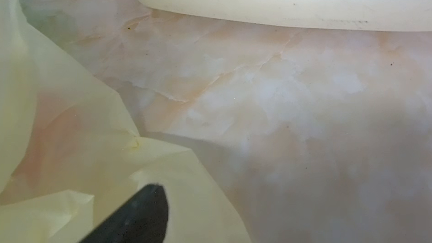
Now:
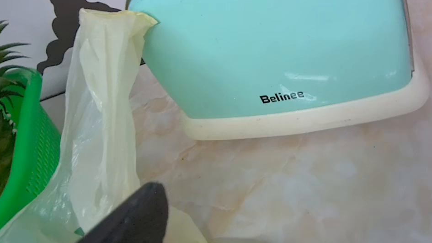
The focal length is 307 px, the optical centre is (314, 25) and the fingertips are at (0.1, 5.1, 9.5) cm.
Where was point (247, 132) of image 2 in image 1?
[220, 10]
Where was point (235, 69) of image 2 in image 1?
out of view
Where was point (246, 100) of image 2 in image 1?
out of view
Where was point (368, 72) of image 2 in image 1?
out of view
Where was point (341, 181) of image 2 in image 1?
[340, 97]
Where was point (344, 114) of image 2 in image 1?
[362, 12]
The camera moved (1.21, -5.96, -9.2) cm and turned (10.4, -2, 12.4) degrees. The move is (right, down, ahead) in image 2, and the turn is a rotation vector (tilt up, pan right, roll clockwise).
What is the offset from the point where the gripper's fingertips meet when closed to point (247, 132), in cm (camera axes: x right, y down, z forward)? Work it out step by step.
Same point in image 1: (220, 10)
Lens distortion: small, but non-square pixels can throw off triangulation
Estimated depth ≈ 31.9 cm
Right of the camera ≈ -7.0 cm
Down from the camera ≈ 10.3 cm
From the fingertips = (right, down, depth) - fingertips = (-7.0, 10.3, 31.9) - (0.1, 5.1, 9.5) = (-7.1, 5.2, 22.4) cm
Between the fingers? no
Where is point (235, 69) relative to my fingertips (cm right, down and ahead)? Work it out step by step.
Same point in image 1: out of view, so can't triangulate
Estimated depth ≈ 28.2 cm
Right of the camera ≈ -7.3 cm
Down from the camera ≈ 3.8 cm
From the fingertips = (right, down, depth) - fingertips = (-7.3, 3.8, 28.2) - (0.1, 5.1, 9.5) = (-7.4, -1.3, 18.7) cm
Between the fingers? no
